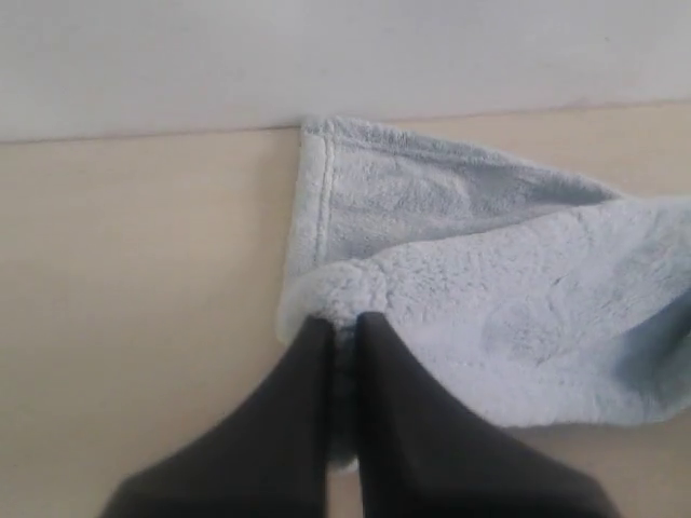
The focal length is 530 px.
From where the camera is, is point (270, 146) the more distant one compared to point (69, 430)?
yes

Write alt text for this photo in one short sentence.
A dark gripper reaches toward a crumpled, pale grey towel on a tan surface.

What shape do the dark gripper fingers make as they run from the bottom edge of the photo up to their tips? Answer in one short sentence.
They taper to a narrow tip, like a triangle.

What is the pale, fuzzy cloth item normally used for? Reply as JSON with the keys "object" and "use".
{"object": "towel", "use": "drying or wiping things"}

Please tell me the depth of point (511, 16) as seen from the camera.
0.333 m

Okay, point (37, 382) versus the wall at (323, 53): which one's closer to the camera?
point (37, 382)

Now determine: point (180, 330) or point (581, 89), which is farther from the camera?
point (581, 89)

